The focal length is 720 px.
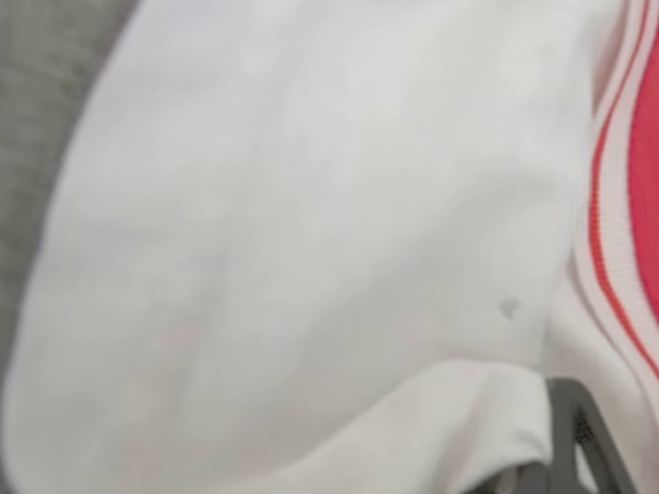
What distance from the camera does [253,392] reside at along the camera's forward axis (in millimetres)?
89

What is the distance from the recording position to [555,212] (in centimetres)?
11.3

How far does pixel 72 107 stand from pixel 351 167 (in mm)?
31

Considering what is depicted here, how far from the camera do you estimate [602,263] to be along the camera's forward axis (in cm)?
11.7

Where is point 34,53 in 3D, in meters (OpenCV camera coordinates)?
(-0.031, -0.021, 0.091)

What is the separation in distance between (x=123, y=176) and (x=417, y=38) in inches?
1.70

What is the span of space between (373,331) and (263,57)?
0.118 ft

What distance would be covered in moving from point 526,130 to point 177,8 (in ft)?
0.165

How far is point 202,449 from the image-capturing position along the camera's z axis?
8.6cm

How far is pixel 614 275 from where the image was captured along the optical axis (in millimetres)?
117

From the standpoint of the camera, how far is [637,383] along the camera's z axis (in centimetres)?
11.1

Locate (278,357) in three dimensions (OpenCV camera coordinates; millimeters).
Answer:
(-6, 13, 90)

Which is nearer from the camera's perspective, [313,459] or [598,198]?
[313,459]

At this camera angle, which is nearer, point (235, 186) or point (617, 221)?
point (235, 186)

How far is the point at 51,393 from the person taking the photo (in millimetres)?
83

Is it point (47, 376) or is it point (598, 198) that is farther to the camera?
point (598, 198)

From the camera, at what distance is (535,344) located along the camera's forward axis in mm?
109

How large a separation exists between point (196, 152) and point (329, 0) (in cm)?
2.7

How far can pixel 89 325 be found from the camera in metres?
0.083

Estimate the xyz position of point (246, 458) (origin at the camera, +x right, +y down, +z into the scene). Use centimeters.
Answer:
(-0.9, 2.5, 8.8)

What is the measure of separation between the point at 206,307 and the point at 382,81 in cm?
3.8
